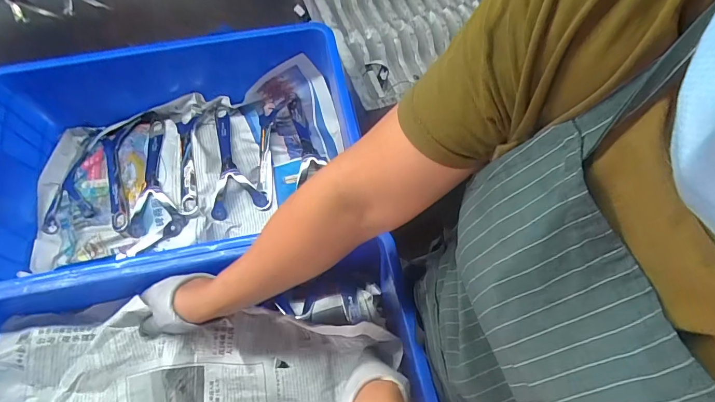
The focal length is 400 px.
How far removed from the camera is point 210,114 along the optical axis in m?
0.70

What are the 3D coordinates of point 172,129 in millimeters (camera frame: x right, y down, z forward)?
(-317, -122, 676)

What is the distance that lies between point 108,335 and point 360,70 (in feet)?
1.87

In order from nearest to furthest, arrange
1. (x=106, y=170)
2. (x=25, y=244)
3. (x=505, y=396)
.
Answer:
(x=505, y=396), (x=25, y=244), (x=106, y=170)

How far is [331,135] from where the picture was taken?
0.67 metres

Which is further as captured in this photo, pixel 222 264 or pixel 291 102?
pixel 291 102

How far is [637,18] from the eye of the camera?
0.18 m

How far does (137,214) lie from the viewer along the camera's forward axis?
0.61 meters

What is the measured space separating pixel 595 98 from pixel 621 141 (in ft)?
0.09

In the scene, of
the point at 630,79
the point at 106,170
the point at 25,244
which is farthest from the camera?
the point at 106,170

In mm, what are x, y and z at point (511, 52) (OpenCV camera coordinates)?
(86, -83, 221)

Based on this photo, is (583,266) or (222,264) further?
(222,264)

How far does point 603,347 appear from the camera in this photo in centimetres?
20.3

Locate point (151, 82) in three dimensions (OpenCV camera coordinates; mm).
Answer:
(-344, -198, 662)

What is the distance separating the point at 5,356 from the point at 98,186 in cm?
26.4

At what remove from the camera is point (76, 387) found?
1.573ft

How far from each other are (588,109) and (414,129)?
4.41 inches

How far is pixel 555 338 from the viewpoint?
22.2cm

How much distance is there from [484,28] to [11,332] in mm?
617

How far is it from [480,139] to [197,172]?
503 mm

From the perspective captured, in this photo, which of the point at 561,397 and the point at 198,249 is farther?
the point at 198,249

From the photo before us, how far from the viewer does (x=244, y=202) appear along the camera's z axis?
63.7cm

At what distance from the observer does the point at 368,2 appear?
82.8cm
